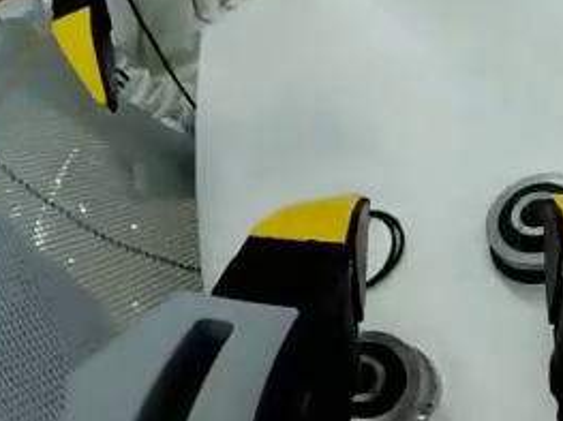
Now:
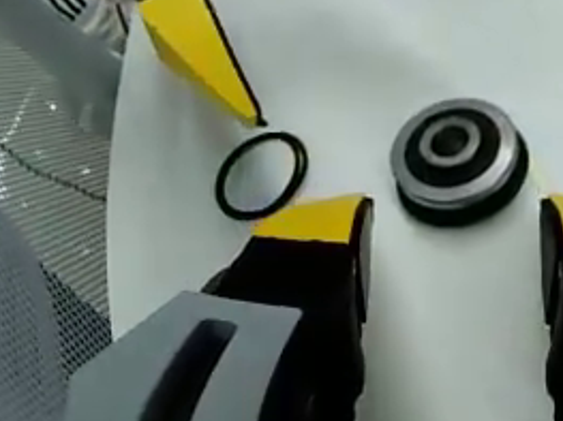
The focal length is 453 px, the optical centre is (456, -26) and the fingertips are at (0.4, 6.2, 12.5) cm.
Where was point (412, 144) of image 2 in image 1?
[504, 213]
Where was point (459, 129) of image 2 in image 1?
[542, 201]
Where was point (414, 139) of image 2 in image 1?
[506, 210]
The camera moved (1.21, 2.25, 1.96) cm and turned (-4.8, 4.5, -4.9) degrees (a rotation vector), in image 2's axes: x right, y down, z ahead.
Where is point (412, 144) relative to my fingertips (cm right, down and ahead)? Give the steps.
In image 1: (504, 213)
Lens distortion: too large to triangulate
Depth by eye ≈ 13.9 cm
Right of the camera ≈ -1.5 cm
Down from the camera ≈ 5.5 cm
Offset = (right, down, depth) - fingertips = (-1.5, 5.5, 13.9) - (0.4, 6.2, 12.5) = (-1.9, -0.7, 1.4) cm
Between the fingers? maybe
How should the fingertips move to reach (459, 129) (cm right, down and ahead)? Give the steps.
In image 1: (542, 201)
Lens distortion: too large to triangulate
Depth by eye ≈ 13.9 cm
Right of the camera ≈ 0.1 cm
Down from the camera ≈ 5.0 cm
Offset = (right, down, depth) - fingertips = (0.1, 5.0, 13.9) - (0.4, 6.2, 12.5) = (-0.3, -1.2, 1.4) cm
Between the fingers? maybe
